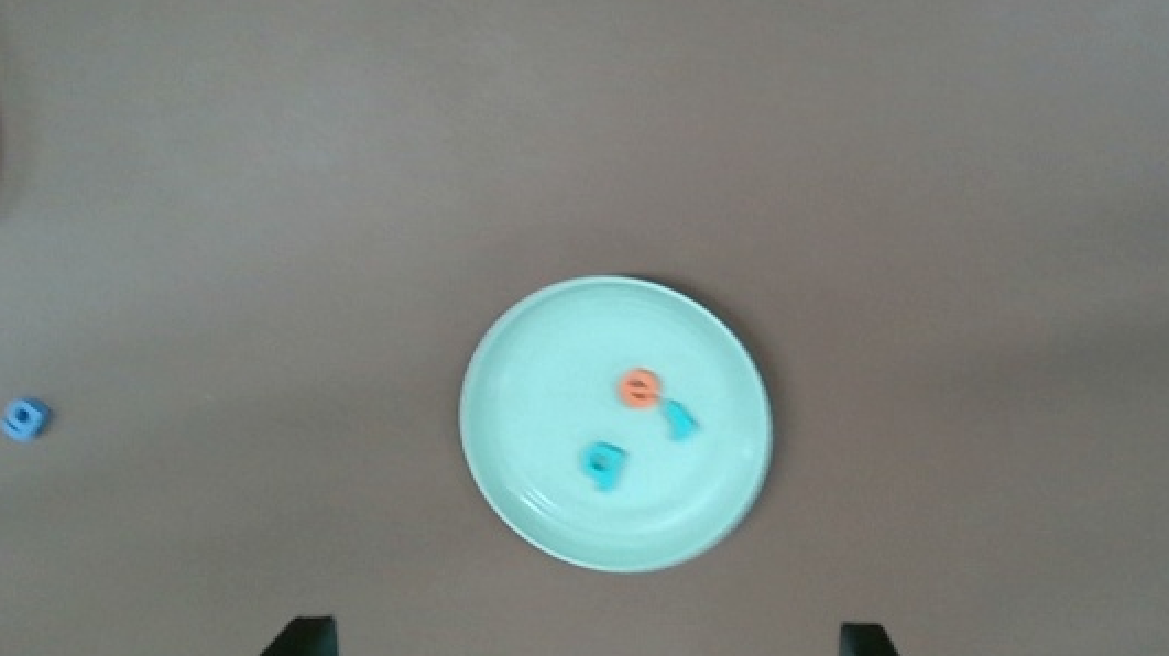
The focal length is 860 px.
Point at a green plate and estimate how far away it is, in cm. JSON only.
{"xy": [610, 483], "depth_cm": 56.9}
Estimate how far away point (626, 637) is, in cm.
60.5
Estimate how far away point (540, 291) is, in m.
0.550
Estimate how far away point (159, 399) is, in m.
0.605
